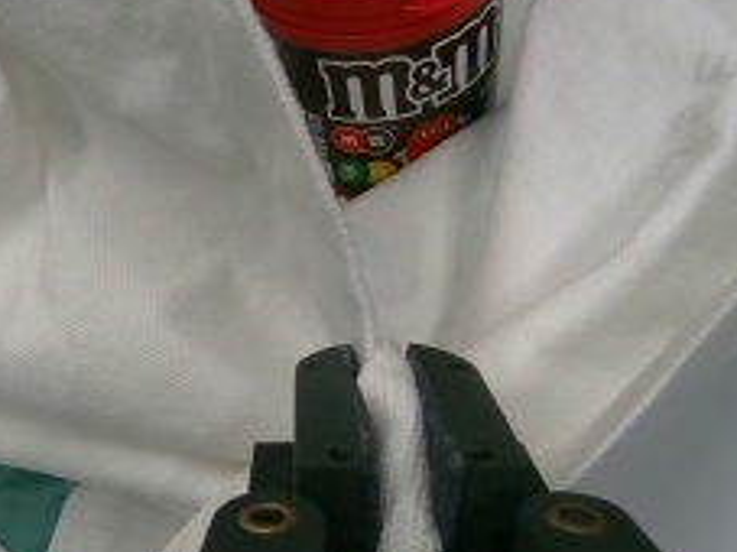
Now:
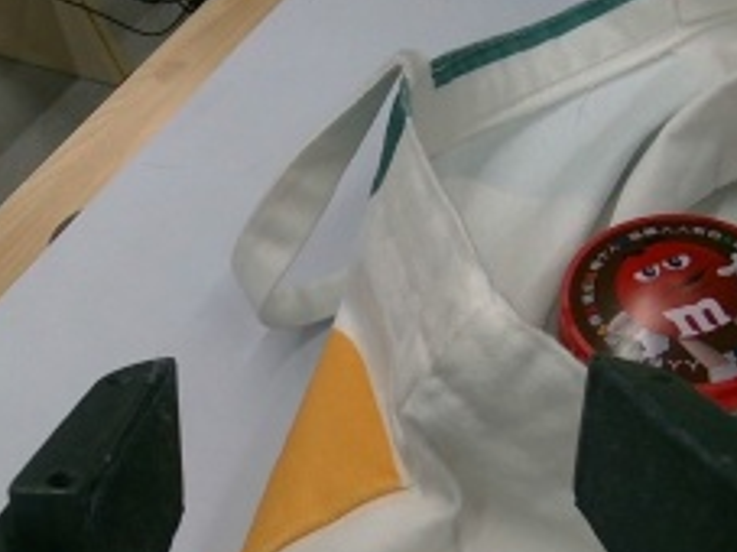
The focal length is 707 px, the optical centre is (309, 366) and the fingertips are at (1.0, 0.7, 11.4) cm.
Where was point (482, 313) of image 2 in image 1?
out of view
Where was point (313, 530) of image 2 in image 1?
out of view
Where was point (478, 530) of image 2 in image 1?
[77, 166]
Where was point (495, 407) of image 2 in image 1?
out of view
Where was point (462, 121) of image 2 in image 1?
out of view
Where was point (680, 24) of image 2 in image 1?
out of view
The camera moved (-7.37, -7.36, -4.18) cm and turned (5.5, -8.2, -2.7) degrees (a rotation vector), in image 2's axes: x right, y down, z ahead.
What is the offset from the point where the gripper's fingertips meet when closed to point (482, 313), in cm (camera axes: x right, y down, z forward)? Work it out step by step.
Match in image 1: out of view, so can't triangulate
Depth ≈ 15.0 cm
Right of the camera = (x − centre x) × depth ÷ focal length = (482 − 309) × 15.0 ÷ 707 = 3.7 cm
Down from the camera = (y − centre y) × depth ÷ focal length = (313 − 366) × 15.0 ÷ 707 = -1.1 cm
From the fingertips = (right, down, depth) − fingertips = (3.7, -1.1, 15.0) − (1.0, 0.7, 11.4) = (2.7, -1.8, 3.6) cm
Between the fingers? no
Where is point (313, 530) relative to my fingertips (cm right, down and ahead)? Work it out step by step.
Match in image 1: out of view, so can't triangulate
Depth ≈ 19.4 cm
Right of the camera = (x − centre x) × depth ÷ focal length = (313 − 309) × 19.4 ÷ 707 = 0.1 cm
Down from the camera = (y − centre y) × depth ÷ focal length = (530 − 366) × 19.4 ÷ 707 = 4.5 cm
From the fingertips = (right, down, depth) − fingertips = (0.1, 4.5, 19.4) − (1.0, 0.7, 11.4) = (-0.9, 3.8, 8.0) cm
Between the fingers? no
